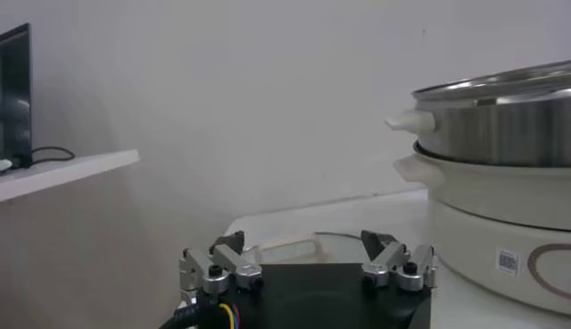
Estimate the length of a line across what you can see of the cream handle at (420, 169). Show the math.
Real size ≈ 2.7 cm
Endpoints: (414, 181), (425, 161)
Apparent size = √((425 - 414)² + (181 - 161)²) = 23 px
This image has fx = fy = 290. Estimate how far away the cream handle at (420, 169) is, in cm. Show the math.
Depth = focal length × real size / apparent size = 290 × 2.7 / 23 = 34.0 cm
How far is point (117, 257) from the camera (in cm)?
74.0
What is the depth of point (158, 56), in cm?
61.7
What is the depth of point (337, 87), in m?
0.61
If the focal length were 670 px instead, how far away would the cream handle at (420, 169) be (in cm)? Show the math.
Depth = focal length × real size / apparent size = 670 × 2.7 / 23 = 78.7 cm
